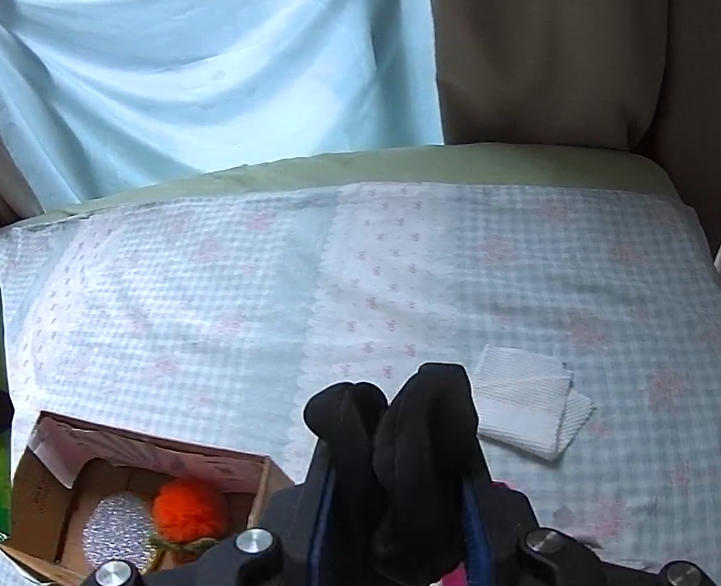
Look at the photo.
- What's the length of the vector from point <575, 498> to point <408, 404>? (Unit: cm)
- approximately 35.8 cm
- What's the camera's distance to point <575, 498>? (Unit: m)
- approximately 0.367 m
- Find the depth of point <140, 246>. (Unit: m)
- approximately 0.773 m
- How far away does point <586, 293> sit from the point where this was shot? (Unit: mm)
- approximately 513 mm
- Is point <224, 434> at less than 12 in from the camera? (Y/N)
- N
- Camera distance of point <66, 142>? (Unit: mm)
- approximately 1121 mm
